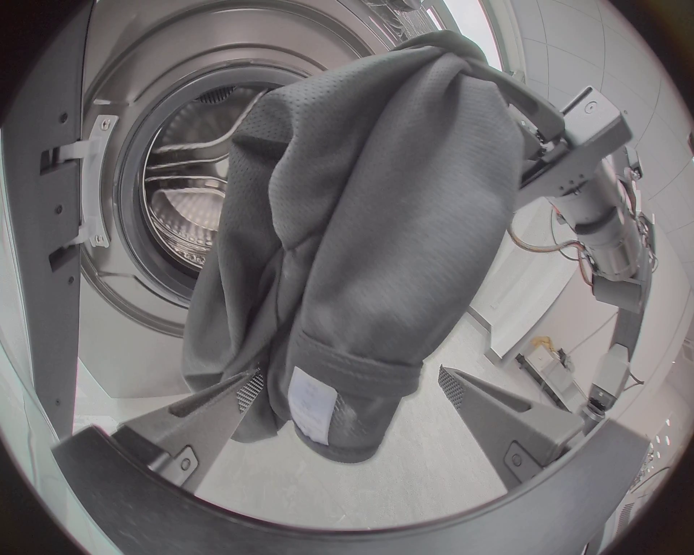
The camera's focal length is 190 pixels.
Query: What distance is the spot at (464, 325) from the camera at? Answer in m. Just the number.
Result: 1.753
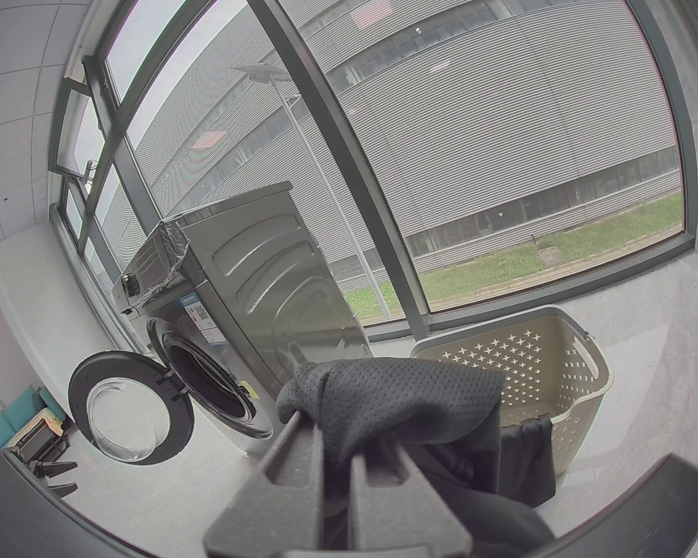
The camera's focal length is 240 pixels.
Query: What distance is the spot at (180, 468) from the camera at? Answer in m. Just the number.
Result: 0.833
